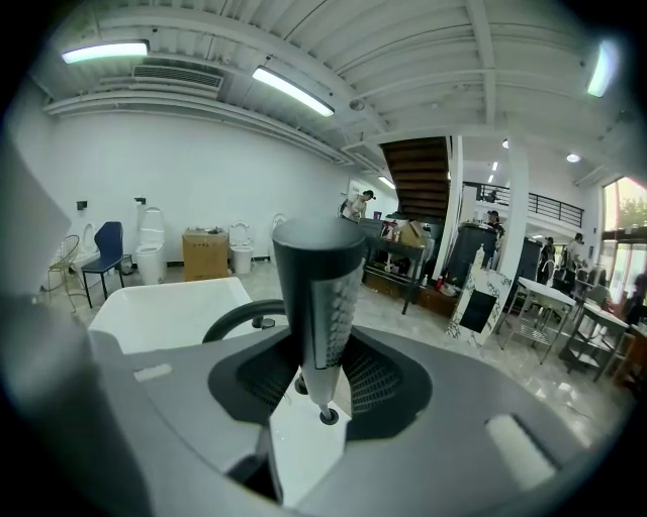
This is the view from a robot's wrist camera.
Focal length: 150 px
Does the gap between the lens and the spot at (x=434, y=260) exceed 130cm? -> Yes
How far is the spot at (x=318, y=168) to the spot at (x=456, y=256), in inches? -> My estimate is 134.5in.
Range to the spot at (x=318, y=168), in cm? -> About 347.0cm from the camera.
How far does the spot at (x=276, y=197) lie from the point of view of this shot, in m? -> Estimated at 2.992m.
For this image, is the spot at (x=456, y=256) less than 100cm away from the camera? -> No
